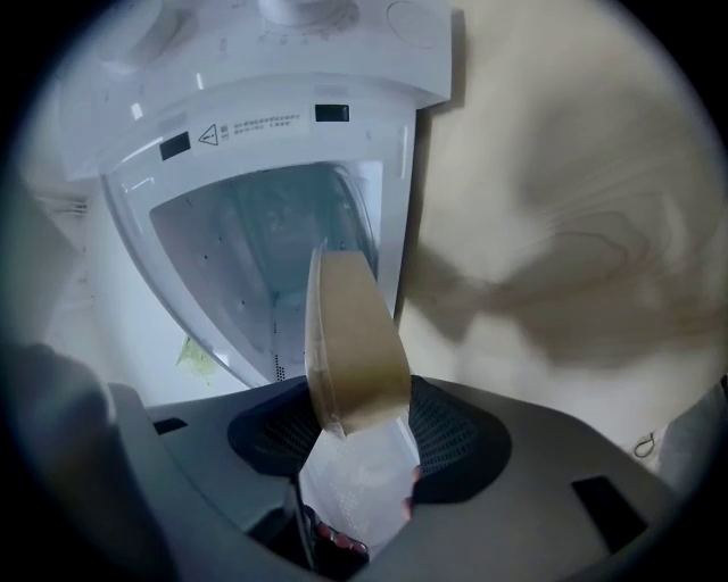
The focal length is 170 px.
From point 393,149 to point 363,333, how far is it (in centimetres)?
13.6

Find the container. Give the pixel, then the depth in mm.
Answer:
[346,341], 88 mm

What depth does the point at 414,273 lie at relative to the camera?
206 mm

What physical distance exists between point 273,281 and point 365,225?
336 millimetres

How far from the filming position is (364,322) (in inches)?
3.83

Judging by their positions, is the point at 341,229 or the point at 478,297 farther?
the point at 341,229

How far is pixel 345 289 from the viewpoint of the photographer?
108 mm

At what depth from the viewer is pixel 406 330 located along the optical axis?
26.7cm

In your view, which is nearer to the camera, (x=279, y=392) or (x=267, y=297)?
(x=279, y=392)

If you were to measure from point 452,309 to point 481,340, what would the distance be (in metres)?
0.042

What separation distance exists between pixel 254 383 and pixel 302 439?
0.216 meters

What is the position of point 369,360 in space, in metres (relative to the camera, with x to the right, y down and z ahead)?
(0.001, 0.035, 0.083)

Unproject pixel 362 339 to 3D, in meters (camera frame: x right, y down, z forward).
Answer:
(-0.003, 0.026, 0.091)

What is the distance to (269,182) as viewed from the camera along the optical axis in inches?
10.63

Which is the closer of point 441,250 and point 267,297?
point 441,250

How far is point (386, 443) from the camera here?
20.9 cm

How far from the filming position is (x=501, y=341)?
0.372 ft

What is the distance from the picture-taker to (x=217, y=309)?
14.8 centimetres
